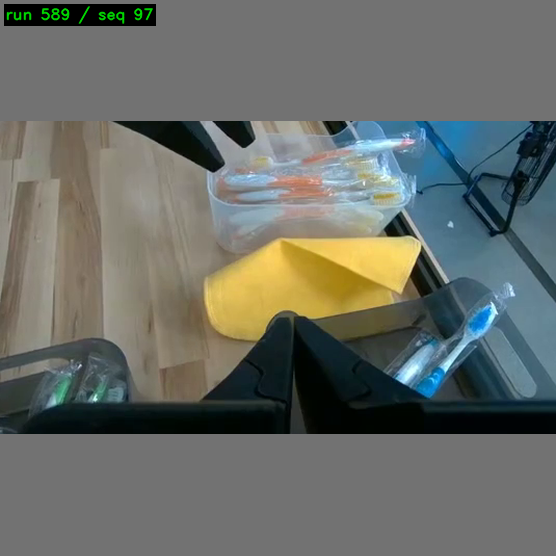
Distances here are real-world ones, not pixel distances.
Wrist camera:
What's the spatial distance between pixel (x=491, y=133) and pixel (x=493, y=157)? 13.0 inches.
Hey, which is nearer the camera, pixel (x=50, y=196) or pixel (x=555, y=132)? Pixel (x=50, y=196).
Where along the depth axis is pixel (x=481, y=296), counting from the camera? 10.9 inches.
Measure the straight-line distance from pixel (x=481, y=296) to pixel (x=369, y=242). 4.4 inches.
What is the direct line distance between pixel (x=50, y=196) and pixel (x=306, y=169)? 11.4 inches.
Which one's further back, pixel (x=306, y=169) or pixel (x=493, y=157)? Pixel (x=493, y=157).
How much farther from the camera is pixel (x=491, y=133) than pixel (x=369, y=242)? 76.7 inches.
